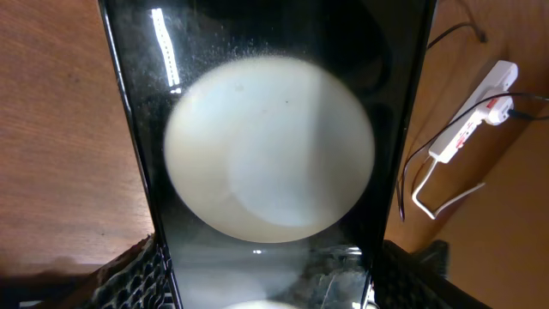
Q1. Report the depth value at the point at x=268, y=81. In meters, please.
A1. approx. 0.07 meters

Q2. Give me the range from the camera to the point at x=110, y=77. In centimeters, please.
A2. approx. 21 centimeters

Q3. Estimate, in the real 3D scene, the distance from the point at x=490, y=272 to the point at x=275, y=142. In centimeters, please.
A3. approx. 93 centimeters

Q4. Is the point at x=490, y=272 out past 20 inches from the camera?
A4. yes

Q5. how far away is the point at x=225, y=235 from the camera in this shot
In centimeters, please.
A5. approx. 9 centimeters

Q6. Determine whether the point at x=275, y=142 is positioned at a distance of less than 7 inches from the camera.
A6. yes

